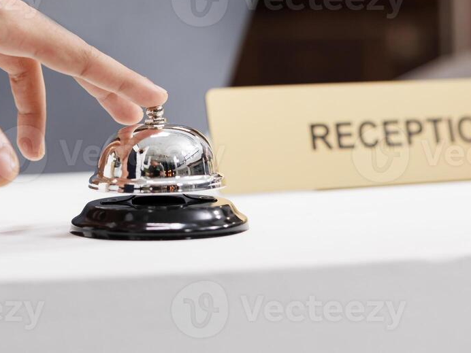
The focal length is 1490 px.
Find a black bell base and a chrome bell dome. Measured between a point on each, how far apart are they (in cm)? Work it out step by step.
Black bell base: at (158, 217), depth ≈ 75.6 cm
Chrome bell dome: at (156, 159), depth ≈ 75.5 cm
Gap in the image plane ≈ 3.0 cm
Depth gap = 75.6 − 75.5 = 0.1 cm
Distance = √(gap in the image plane² + depth gap²) = √(3.0² + 0.1²) = 3.0 cm
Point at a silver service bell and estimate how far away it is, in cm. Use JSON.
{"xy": [158, 186], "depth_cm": 75.4}
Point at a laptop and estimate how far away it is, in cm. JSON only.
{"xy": [95, 1], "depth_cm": 98.4}
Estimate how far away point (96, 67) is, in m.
0.791
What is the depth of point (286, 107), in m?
0.910
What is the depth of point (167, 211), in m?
0.759
